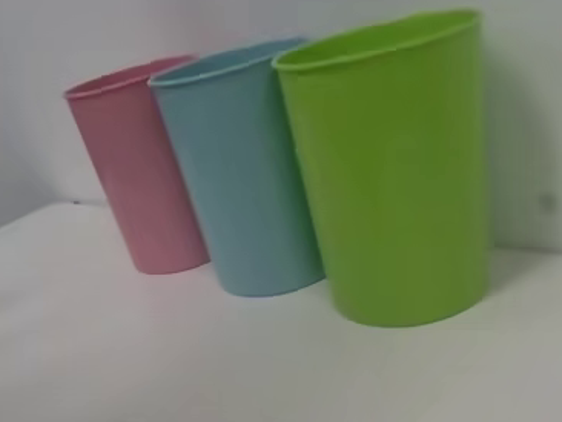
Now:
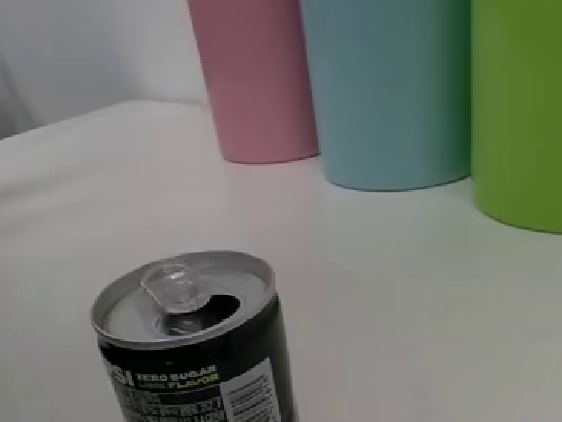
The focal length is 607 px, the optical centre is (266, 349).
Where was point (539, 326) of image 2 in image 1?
[366, 412]
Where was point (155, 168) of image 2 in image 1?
[78, 282]
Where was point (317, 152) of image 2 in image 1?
[209, 260]
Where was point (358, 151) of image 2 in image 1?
[239, 267]
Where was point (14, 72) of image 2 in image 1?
out of view
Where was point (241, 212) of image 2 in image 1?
[153, 326]
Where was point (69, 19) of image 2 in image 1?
out of view
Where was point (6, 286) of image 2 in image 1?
out of view
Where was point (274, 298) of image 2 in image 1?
out of view
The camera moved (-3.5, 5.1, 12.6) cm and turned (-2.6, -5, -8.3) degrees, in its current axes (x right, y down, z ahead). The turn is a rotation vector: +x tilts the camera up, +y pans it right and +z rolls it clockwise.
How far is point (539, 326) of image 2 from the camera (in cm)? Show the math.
Same point in image 1: (366, 412)
Lens distortion: small
With the camera's turn undone = (366, 412) rotated by (2.6, 5, 8.3) degrees = (412, 403)
Parallax in x = 412 - 539 = -127 px
Pixels from centre = 412 - 266 = 146 px
Depth = (focal length * move right - pixels from centre * move ahead) / parallax = (607 * (-3.5) - 146 * 12.6) / (-127) = (-2124.5 - 1839.6) / (-127) = -3964.1 / (-127) = 31.2 cm
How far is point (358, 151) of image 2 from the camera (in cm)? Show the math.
Same point in image 1: (239, 267)
Lens distortion: small
With the camera's turn undone = (239, 267) rotated by (2.6, 5, 8.3) degrees = (306, 240)
Parallax in y = 240 - 151 = 89 px
Pixels from centre = 240 - 349 = -109 px
Depth = (focal length * move down - pixels from centre * move ahead) / parallax = (607 * 5.1 - (-109) * 12.6) / 89 = (3095.7 - (-1373.4)) / 89 = 4469.1 / 89 = 50.2 cm
